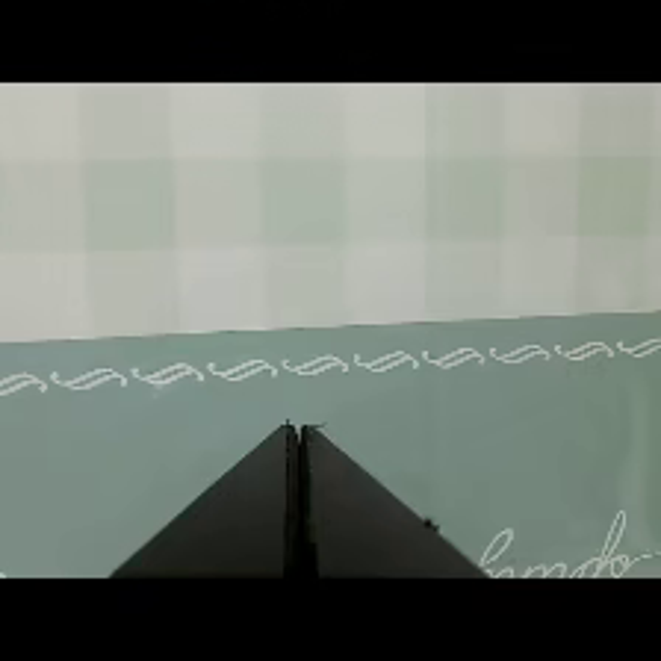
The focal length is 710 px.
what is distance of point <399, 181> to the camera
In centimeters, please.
33.5 centimeters

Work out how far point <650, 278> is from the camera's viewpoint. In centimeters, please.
36.3 centimeters

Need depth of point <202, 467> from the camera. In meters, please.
0.336 meters

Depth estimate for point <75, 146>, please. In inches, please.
12.1 inches

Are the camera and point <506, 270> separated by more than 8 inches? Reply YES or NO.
YES

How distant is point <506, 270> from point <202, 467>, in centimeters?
17.6 centimeters

